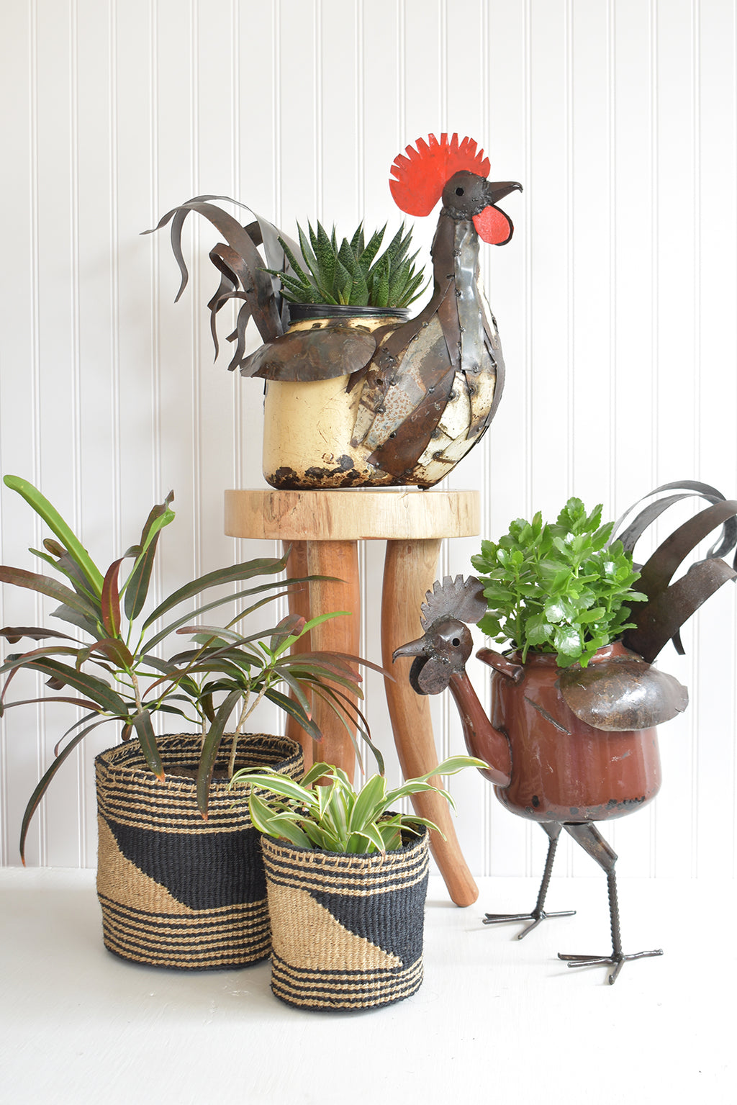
Q: The small sisal basket located at (x=346, y=924) to the cream painted metal pot located at (x=320, y=420), how far? Tell me briefly.
A: About 0.52 metres.
Q: Using depth, how far is the black and tan striped basket located at (x=183, y=857) from the metal rooster sculpture planter located at (x=385, y=356)? Tell me briefly.
A: Approximately 0.56 metres.
Q: Where along the depth axis is the small sisal basket located at (x=346, y=924), counting from the camera? Answer in a sentence.
A: That's 1.34 metres.
Q: Estimate the camera's range to the red rooster comb located at (x=432, y=170). Answer in a sentence.
A: The depth is 1.47 metres.
Q: Could you work out the distance between the surface at (x=690, y=340) and the metal bird foot located at (x=608, y=959)? Tell me briefly.
A: Looks like 0.75 metres.
Q: How do the metal bird foot located at (x=608, y=959) and the surface at (x=690, y=340) compare, which is closer to the camera? Answer in a sentence.
A: The metal bird foot located at (x=608, y=959) is in front.
Q: Is the black and tan striped basket located at (x=183, y=857) farther from the camera than the surface at (x=728, y=379), or is it the other way around? Answer in a sentence.
A: The surface at (x=728, y=379), it's more distant.
Q: What's the depth of the metal rooster sculpture planter located at (x=385, y=356) in this frame? Answer in a sentence.
A: The depth is 1.45 metres.
